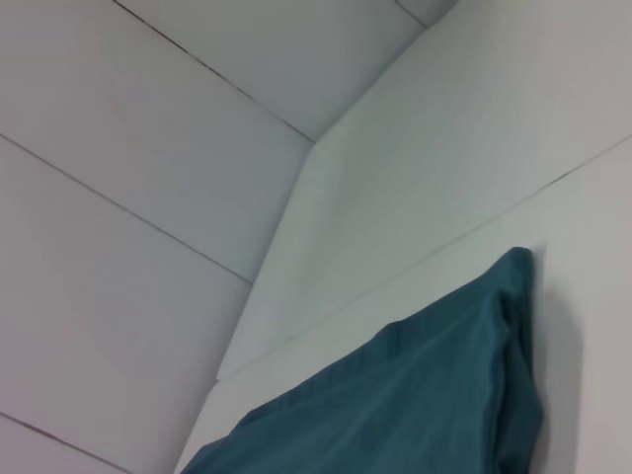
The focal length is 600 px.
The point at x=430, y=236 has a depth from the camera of 0.60 m.
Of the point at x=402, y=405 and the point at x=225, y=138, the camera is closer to the point at x=402, y=405.
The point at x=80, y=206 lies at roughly 1.02 m from the camera.
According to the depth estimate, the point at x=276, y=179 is 1.26 m from the camera.
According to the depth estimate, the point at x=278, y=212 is 1.24 m from the camera.
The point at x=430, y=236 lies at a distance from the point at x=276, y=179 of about 0.70 m.
